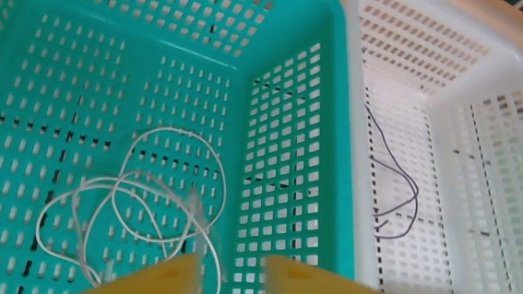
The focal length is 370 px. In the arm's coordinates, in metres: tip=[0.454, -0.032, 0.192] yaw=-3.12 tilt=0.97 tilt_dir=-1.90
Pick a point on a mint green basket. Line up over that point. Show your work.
Mint green basket: pixel (89, 30)
Going straight down, the gripper lands at: (109, 288)
Error right in the image ≈ -0.042 m
Error up in the image ≈ 0.195 m
Image right, in the arm's axes = (cos(yaw), sin(yaw)) = (cos(-3.12), sin(-3.12)) = (-1.000, -0.022)
Image up, in the arm's axes = (-sin(yaw), cos(yaw)) = (0.022, -1.000)
Move = error right × image right + error up × image up = -0.042 × (-1.000, -0.022) + 0.195 × (0.022, -1.000) = (0.046, -0.194) m
Target = tip + move = (0.454, -0.032) + (0.046, -0.194) = (0.500, -0.226) m
Length of the move = √(0.046² + (-0.194)²) = 0.199 m
Lined up already (within 0.02 m)? 0.199 ≥ 0.02, so no
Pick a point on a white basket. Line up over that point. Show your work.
White basket: pixel (437, 78)
Going straight down, the gripper lands at: (109, 288)
Error right in the image ≈ 0.344 m
Error up in the image ≈ 0.237 m
Image right, in the arm's axes = (cos(yaw), sin(yaw)) = (cos(-3.12), sin(-3.12)) = (-1.000, -0.022)
Image up, in the arm's axes = (-sin(yaw), cos(yaw)) = (0.022, -1.000)
Move = error right × image right + error up × image up = 0.344 × (-1.000, -0.022) + 0.237 × (0.022, -1.000) = (-0.339, -0.245) m
Target = tip + move = (0.454, -0.032) + (-0.339, -0.245) = (0.115, -0.277) m
Length of the move = √((-0.339)² + (-0.245)²) = 0.418 m
Lined up already (within 0.02 m)? 0.418 ≥ 0.02, so no
